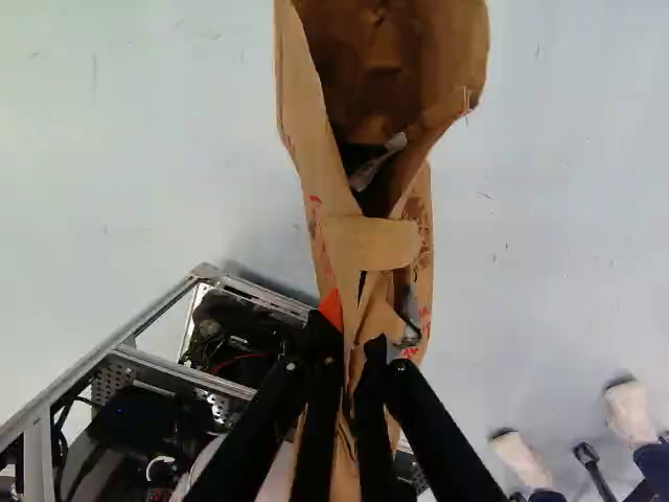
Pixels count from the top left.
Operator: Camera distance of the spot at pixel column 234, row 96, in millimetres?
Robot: about 478 millimetres
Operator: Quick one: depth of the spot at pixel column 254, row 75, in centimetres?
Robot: about 46.3 centimetres
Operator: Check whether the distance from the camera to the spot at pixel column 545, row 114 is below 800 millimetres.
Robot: yes
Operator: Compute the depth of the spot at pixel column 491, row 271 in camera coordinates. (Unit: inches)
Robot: about 24.2 inches
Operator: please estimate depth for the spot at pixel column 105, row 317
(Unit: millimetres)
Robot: about 702 millimetres
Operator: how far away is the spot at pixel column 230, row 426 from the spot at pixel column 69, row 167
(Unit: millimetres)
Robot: about 666 millimetres
